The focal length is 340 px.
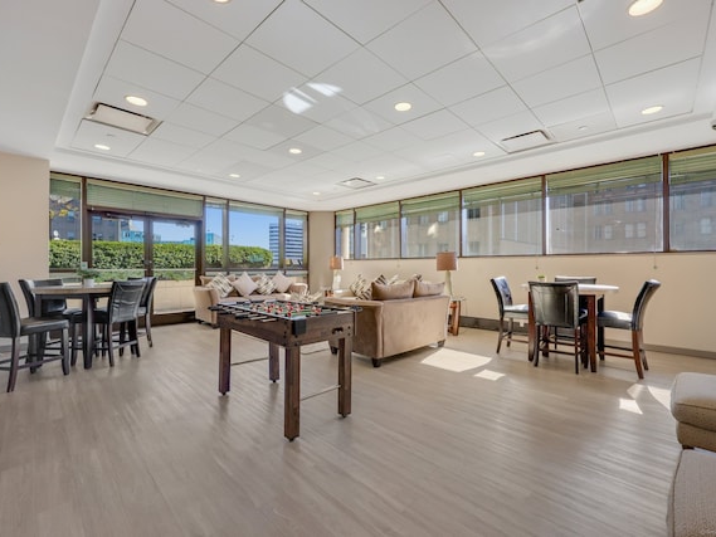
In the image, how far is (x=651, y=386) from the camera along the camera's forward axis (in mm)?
3150

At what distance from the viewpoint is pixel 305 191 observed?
23.5ft

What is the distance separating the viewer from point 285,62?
275cm

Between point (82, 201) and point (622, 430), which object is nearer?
point (622, 430)

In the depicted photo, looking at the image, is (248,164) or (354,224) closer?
(248,164)

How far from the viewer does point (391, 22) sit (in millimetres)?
2289

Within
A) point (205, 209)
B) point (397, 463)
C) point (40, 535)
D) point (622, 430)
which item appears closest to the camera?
point (40, 535)

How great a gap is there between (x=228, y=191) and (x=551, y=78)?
5917mm

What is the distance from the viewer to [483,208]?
252 inches

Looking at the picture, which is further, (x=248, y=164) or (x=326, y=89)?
(x=248, y=164)

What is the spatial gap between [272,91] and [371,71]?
3.20ft

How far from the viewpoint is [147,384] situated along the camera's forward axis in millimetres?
3249

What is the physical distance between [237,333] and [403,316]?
2.99 meters

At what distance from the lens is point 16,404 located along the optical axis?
275 centimetres

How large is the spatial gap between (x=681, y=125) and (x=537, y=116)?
1.68 metres

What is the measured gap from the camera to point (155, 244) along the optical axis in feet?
21.5

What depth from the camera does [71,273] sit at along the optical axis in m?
5.67

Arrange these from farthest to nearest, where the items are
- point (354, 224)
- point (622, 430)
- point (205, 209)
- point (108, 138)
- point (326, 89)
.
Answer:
point (354, 224)
point (205, 209)
point (108, 138)
point (326, 89)
point (622, 430)

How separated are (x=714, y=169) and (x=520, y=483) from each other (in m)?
5.10

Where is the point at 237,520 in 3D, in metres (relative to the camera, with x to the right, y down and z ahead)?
(-0.53, 1.11, 1.51)

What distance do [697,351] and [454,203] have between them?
4230 mm

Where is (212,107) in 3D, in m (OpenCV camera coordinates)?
(-1.50, -1.66, 3.52)

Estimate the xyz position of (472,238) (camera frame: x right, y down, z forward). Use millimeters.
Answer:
(2240, -590, 6562)
